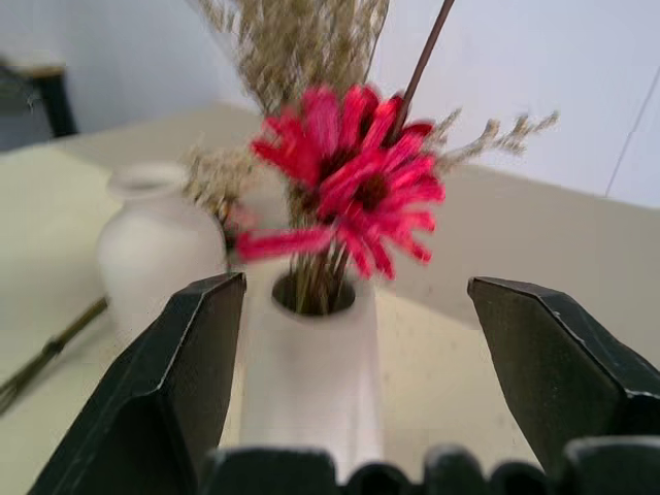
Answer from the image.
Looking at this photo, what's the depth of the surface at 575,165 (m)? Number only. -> 0.58
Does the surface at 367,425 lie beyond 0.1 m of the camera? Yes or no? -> yes
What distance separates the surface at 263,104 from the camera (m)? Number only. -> 0.12
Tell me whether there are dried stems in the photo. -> Yes, there are.
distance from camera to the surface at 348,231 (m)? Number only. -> 0.10
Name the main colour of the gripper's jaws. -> The gripper's jaws are black.
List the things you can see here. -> I can see two white vases, a bright reddish-pink flower, dried plant stems, a pale tabletop and black gripper jaws.
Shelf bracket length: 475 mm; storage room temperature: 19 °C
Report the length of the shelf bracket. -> 475 mm
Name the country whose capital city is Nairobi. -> Kenya
